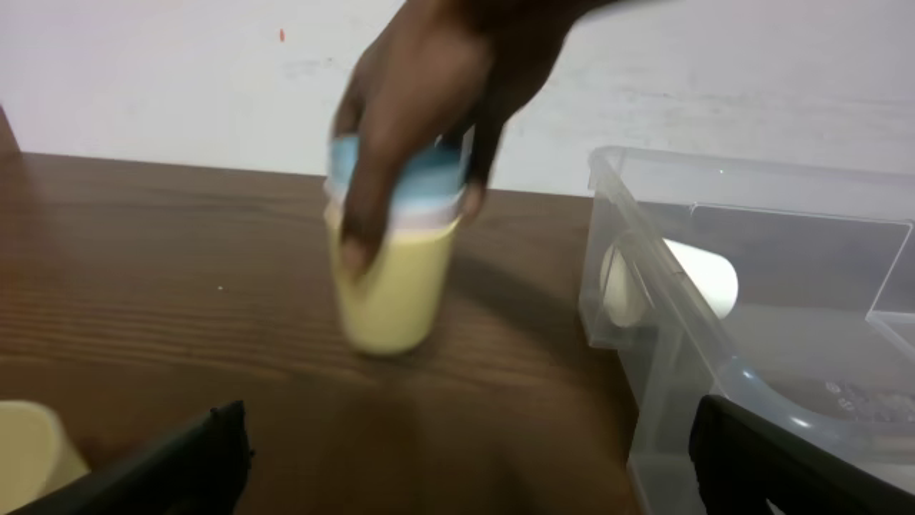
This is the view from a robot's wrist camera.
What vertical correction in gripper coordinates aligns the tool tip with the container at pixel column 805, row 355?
161 mm down

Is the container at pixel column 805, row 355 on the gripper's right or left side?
right

